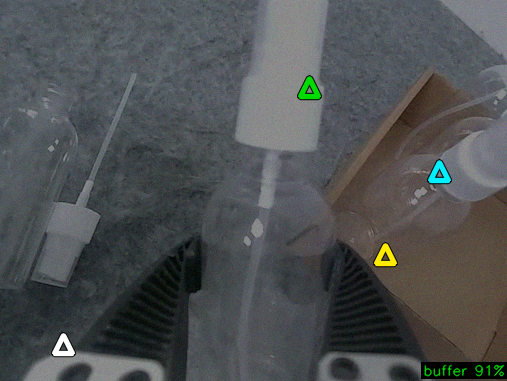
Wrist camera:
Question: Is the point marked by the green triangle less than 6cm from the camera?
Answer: No

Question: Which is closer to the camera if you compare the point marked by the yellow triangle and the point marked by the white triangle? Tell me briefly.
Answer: The point marked by the white triangle is in front.

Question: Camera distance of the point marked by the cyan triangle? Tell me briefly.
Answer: Close to 14.9cm.

